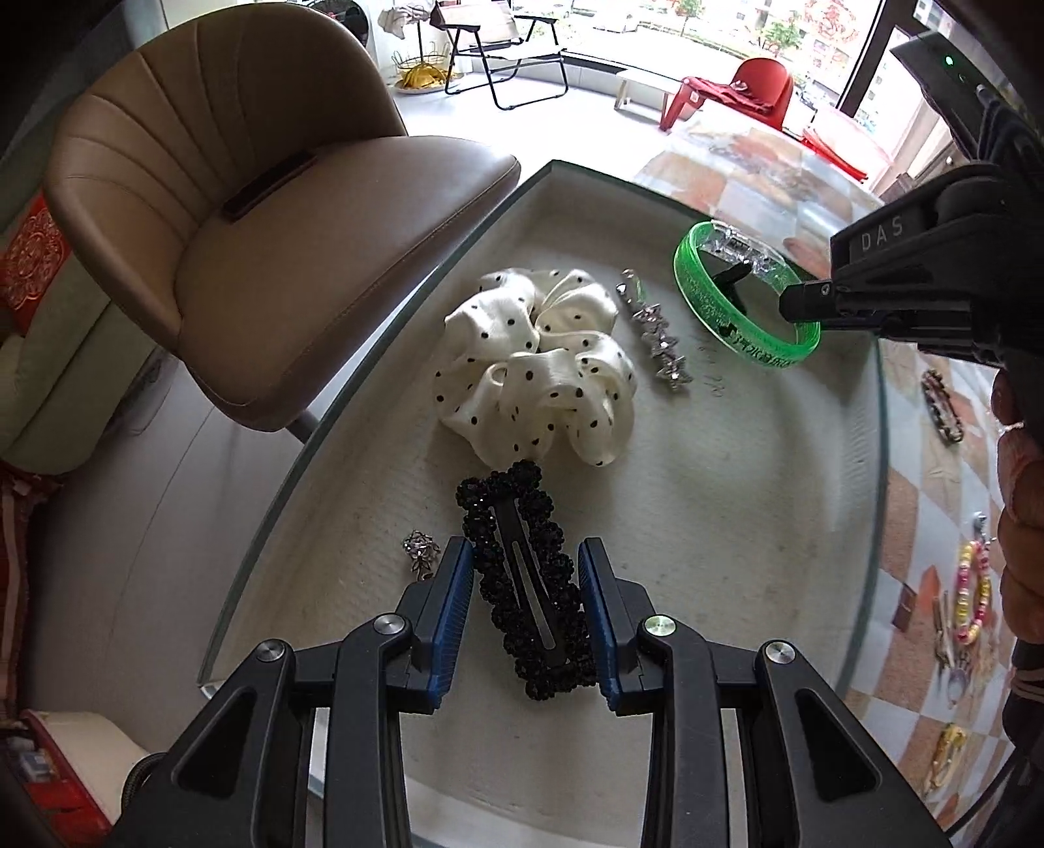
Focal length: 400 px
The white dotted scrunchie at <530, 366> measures 7.1 cm across.
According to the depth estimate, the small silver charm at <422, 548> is 13.9 cm from the camera.
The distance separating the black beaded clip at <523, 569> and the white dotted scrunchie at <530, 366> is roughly 6.5 cm.
